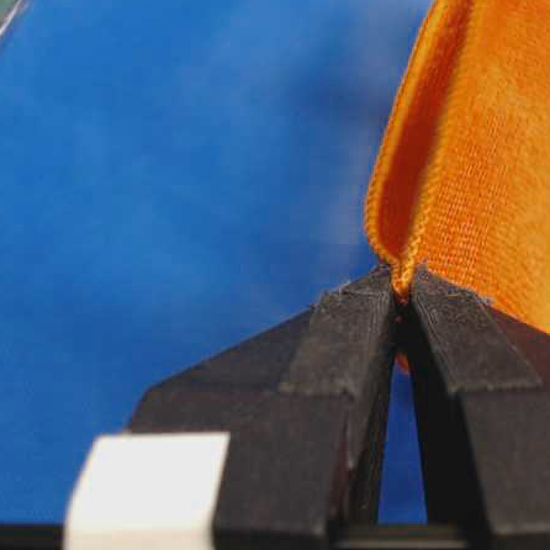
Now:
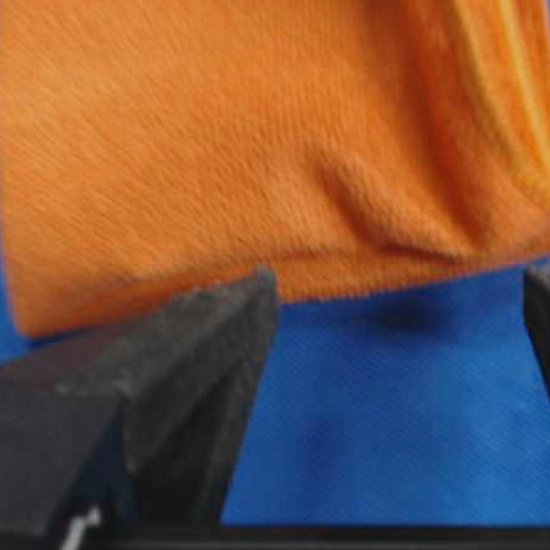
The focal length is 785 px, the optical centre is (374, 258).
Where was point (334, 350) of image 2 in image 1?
out of view
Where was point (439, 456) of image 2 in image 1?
out of view
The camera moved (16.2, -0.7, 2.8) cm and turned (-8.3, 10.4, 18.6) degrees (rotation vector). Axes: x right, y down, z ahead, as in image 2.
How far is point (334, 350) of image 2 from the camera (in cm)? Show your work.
In image 1: out of view, so can't triangulate
Depth by eye: about 19.2 cm
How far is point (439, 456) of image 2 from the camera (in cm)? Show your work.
In image 1: out of view, so can't triangulate
Depth by eye: about 18.5 cm
